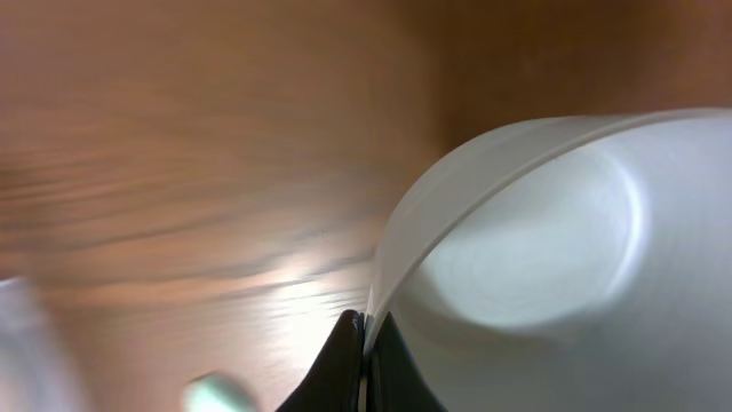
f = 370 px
Input: Taking depth into account, what's the distance between point (175, 36) and point (177, 223) (metres)?
Output: 0.110
Input: Is point (265, 378) located more distant from the camera compared to point (175, 36)?
Output: Yes
Input: What distance is there between point (48, 252) and point (246, 232) (metres)?
Output: 0.139
